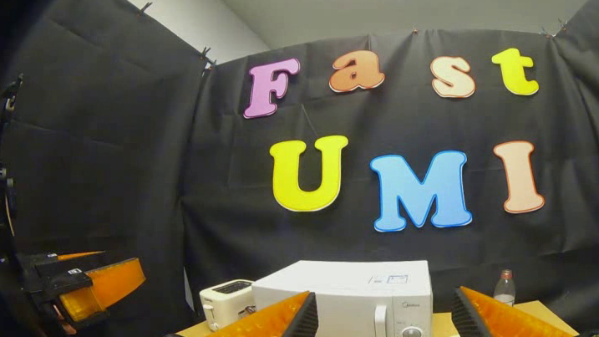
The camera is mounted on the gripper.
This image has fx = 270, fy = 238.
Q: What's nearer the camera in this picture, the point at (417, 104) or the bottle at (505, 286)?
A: bottle at (505, 286)
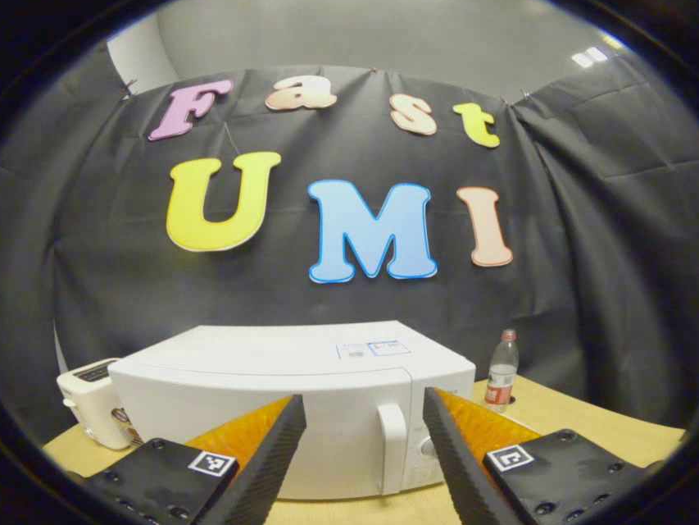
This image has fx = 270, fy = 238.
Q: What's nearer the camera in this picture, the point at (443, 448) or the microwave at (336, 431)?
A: point at (443, 448)
